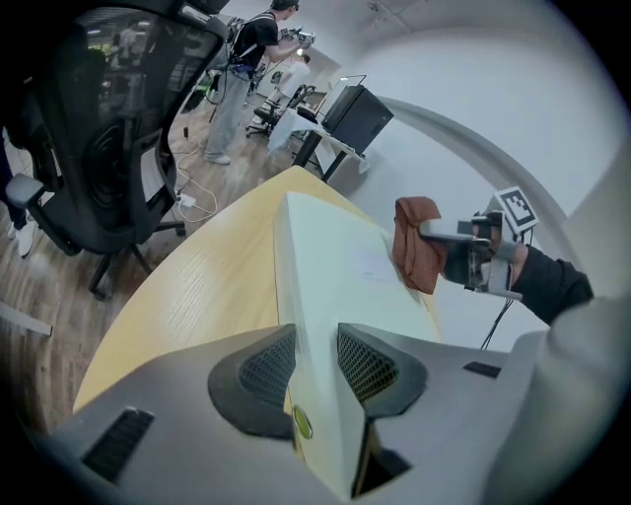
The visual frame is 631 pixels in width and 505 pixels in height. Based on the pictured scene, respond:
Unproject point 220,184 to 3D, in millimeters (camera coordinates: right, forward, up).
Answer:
(-858, 1124, 596)

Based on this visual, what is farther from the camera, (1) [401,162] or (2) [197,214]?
(1) [401,162]

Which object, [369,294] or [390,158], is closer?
[369,294]

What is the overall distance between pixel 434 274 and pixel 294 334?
0.21m

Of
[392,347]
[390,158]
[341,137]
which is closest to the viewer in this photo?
[392,347]

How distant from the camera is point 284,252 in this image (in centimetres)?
15.4

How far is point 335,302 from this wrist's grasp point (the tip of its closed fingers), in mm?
22

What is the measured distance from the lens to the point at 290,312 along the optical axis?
13.1 cm

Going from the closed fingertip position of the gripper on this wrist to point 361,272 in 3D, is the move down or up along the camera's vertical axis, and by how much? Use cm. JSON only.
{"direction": "up", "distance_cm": 3.1}

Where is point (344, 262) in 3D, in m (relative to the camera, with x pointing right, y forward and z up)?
(0.029, 0.152, -0.012)

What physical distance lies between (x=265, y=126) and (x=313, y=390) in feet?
11.30

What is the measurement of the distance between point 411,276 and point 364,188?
153.5 cm

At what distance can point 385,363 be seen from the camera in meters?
0.06

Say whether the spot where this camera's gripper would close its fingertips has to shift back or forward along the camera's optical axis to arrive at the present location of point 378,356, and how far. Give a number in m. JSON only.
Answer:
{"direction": "back", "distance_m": 0.044}

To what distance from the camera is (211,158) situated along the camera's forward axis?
119.0 cm

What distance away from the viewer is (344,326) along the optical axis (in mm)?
104

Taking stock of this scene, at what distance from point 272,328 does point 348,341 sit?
0.06 m

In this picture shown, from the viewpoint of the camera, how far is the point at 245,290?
5.64 inches

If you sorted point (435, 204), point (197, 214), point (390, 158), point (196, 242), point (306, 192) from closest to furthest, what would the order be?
point (196, 242) → point (435, 204) → point (306, 192) → point (197, 214) → point (390, 158)

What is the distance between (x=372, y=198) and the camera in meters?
1.39

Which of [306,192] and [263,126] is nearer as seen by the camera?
[306,192]

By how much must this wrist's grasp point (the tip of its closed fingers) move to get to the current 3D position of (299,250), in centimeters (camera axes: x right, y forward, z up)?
(-2.5, 2.9, 5.5)

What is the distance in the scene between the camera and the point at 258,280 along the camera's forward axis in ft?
0.52

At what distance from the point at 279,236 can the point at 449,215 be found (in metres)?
1.11

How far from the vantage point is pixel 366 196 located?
1.46m

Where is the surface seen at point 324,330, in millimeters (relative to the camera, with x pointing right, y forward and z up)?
(7, 118, -68)

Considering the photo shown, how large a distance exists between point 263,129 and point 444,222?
3258mm
